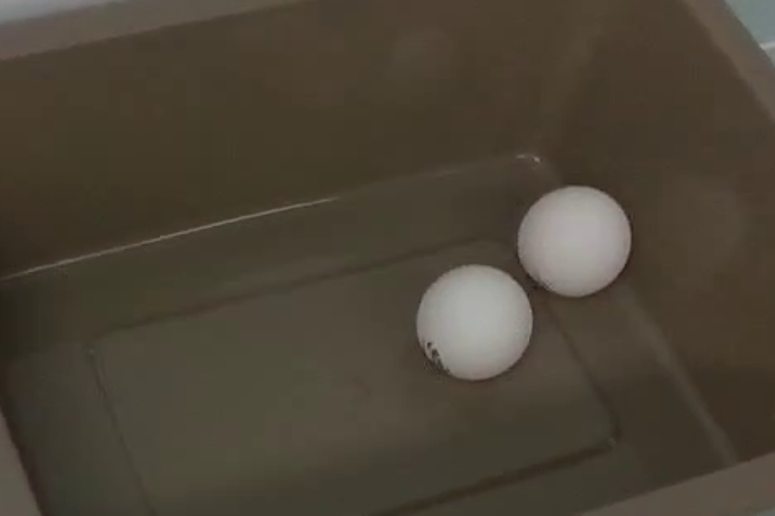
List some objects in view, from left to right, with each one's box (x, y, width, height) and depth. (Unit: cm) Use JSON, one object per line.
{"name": "white ball", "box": [416, 264, 117, 117], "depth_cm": 51.4}
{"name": "white ball", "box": [518, 186, 114, 111], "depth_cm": 54.5}

